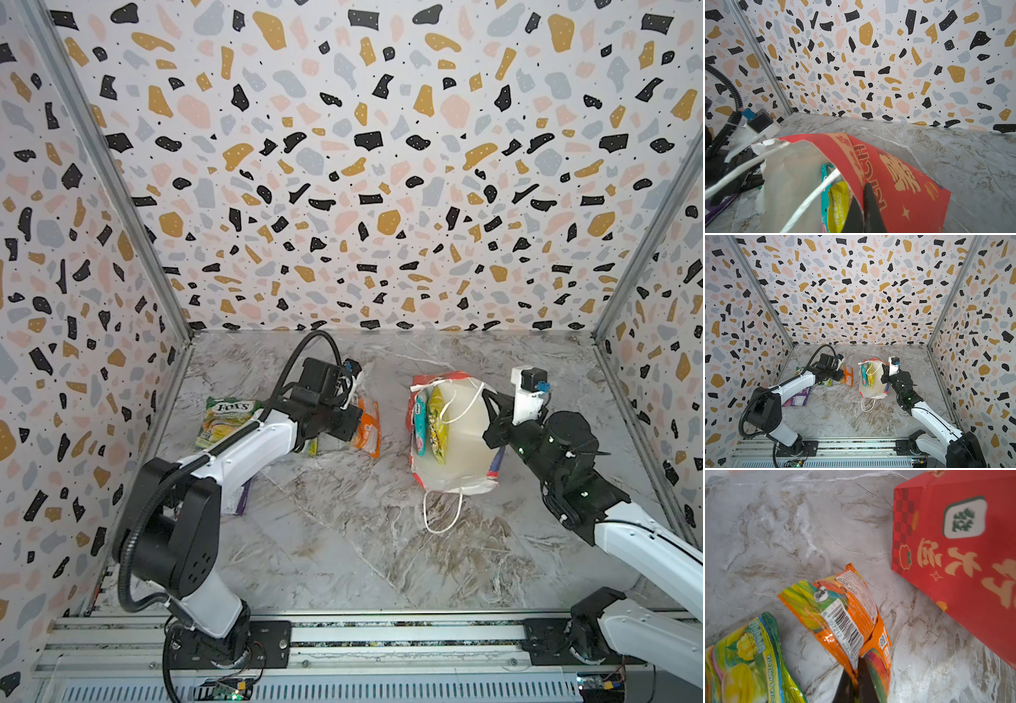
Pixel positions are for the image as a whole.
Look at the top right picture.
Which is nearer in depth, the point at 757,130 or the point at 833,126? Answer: point at 757,130
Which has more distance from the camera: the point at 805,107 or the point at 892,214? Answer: point at 805,107
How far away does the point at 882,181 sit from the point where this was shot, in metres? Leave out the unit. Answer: 0.099
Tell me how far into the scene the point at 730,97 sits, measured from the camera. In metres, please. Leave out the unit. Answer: 0.608
